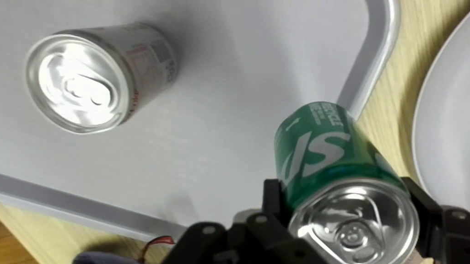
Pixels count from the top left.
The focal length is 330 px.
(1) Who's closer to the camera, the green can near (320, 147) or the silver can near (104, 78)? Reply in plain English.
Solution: I'd say the green can.
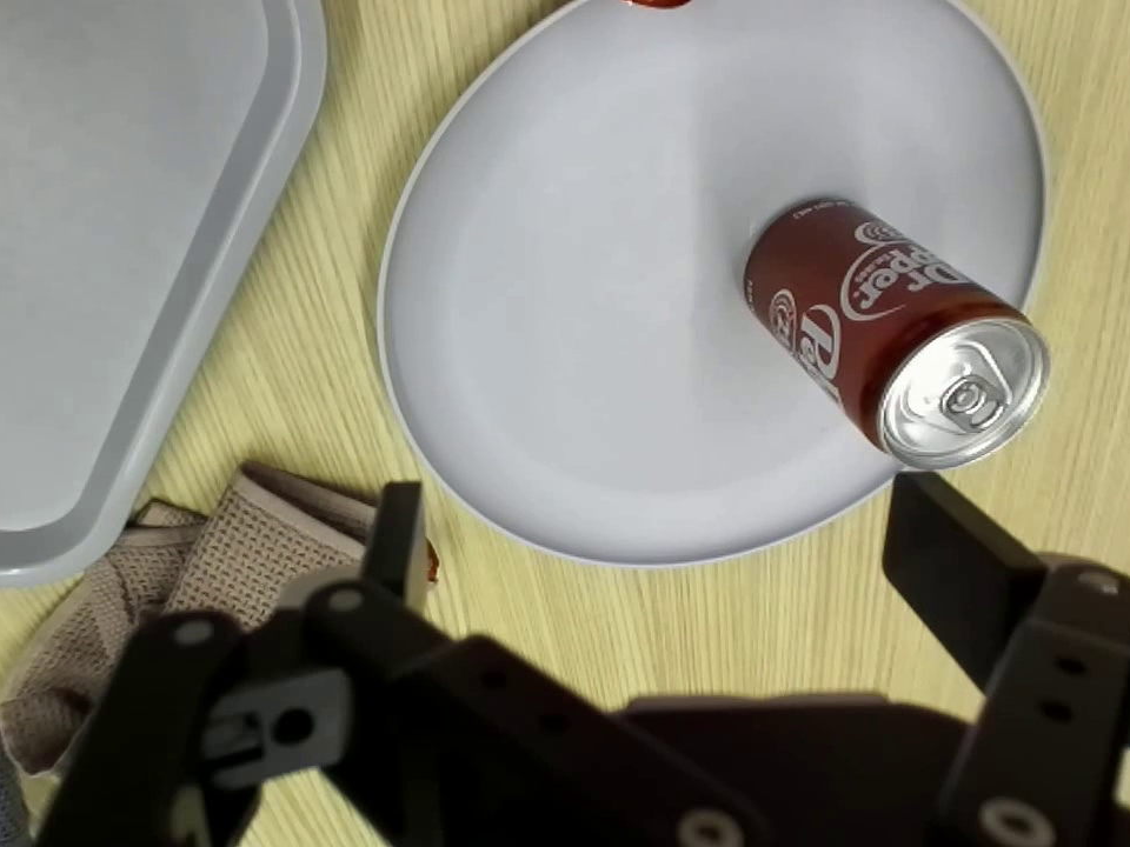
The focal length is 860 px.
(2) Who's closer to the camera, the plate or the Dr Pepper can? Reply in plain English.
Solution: I'd say the Dr Pepper can.
